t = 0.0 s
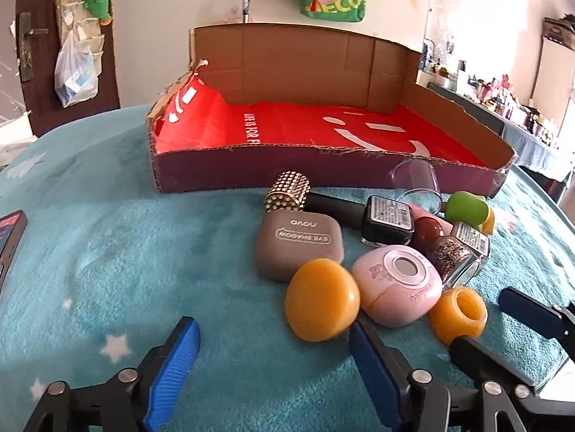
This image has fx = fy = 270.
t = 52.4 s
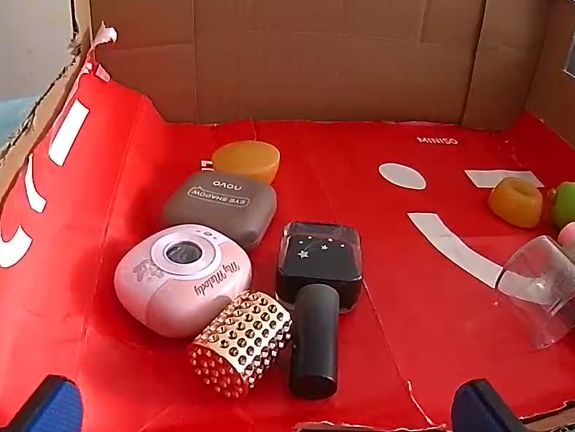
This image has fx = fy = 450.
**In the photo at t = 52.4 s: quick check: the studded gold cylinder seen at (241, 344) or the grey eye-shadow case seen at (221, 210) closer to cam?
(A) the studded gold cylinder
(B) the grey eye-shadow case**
A

